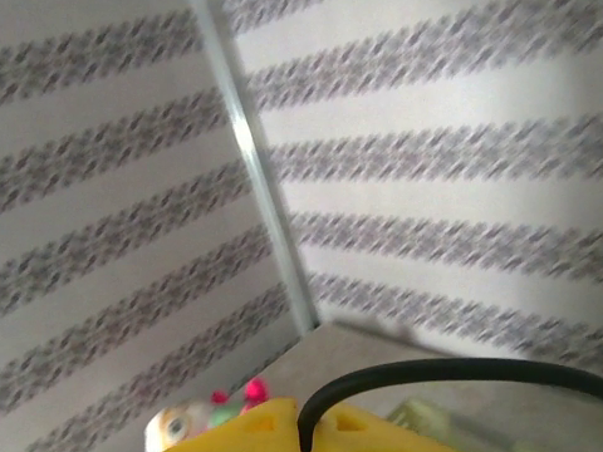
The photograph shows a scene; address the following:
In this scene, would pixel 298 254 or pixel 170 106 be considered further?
pixel 298 254

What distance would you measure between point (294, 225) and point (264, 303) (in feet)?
0.554

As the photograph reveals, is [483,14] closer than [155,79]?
Yes

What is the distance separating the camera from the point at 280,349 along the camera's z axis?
1031 mm

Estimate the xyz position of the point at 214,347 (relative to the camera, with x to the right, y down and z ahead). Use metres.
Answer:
(-0.164, 0.228, 0.923)

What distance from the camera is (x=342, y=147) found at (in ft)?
2.608

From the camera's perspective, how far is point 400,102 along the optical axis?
2.232ft

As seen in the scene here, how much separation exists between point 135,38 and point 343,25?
33.3cm

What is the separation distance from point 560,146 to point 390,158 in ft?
0.794

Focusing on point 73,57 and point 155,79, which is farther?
point 155,79

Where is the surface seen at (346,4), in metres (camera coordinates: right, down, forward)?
(0.060, -0.300, 0.675)

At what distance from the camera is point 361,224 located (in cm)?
84.0

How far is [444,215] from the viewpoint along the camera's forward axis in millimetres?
709

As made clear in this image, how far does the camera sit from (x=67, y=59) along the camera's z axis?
0.719 meters

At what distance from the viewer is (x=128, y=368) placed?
0.814 metres

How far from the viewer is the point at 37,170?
0.702 metres

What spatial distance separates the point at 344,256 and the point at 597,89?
50.1 centimetres
